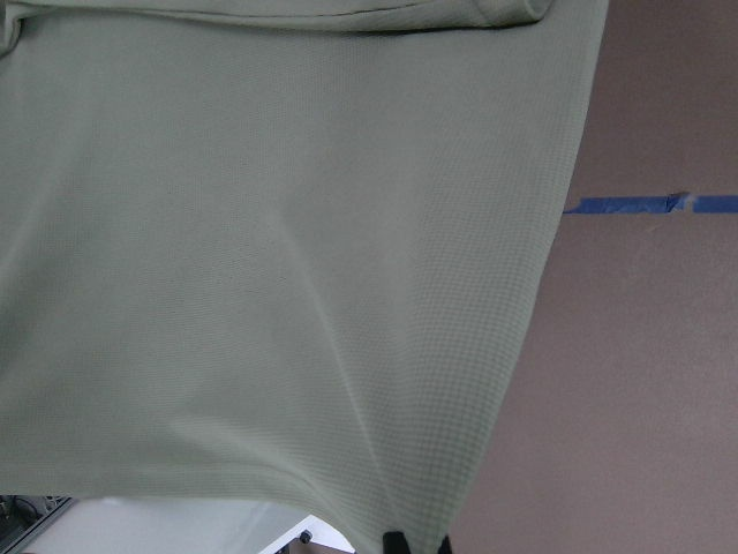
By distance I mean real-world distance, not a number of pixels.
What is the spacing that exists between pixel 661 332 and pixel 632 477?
0.390 feet

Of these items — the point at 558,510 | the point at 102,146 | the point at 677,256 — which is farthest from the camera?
the point at 558,510

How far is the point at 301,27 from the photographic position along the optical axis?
12.03 inches

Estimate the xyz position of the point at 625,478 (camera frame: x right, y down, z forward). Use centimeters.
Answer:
(18.6, 14.8, 38.7)

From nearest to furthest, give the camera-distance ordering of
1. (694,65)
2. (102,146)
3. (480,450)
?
(480,450), (694,65), (102,146)

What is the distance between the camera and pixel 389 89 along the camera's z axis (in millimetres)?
275

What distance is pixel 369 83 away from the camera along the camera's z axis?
282 mm

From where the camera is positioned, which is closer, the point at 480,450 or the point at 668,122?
the point at 480,450

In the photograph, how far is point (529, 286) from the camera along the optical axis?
0.18 m

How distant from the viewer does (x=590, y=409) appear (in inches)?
14.85

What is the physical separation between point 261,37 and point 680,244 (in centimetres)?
27.8

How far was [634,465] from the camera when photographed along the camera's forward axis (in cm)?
38.1

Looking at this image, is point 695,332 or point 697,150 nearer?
point 697,150

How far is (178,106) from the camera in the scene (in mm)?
333

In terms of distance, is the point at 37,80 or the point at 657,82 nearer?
the point at 657,82

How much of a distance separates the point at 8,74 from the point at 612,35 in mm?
415

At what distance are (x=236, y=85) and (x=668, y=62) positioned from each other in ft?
0.79

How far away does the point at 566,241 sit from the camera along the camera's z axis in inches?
13.36

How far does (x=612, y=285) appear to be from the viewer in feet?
1.11

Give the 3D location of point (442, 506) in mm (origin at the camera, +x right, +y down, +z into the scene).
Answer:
(20, 65, 151)

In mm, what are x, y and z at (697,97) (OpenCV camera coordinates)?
(175, -95, 285)

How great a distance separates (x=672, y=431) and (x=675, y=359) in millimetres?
56

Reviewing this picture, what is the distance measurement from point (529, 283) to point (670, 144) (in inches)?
7.03
